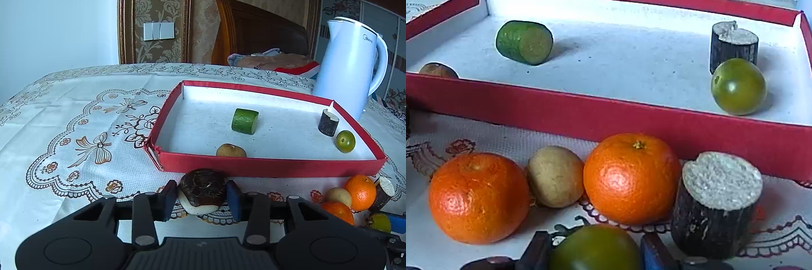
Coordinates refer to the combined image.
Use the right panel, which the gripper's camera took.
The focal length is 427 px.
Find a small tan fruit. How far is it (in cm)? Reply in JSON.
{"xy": [555, 177], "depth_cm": 18.7}
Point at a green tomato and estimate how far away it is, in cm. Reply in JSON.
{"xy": [738, 85], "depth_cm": 23.8}
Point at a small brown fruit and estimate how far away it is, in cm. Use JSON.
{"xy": [437, 70], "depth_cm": 26.4}
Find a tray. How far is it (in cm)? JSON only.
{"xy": [585, 116], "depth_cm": 22.3}
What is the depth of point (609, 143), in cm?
18.5
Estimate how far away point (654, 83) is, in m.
0.290
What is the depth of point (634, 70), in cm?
30.7
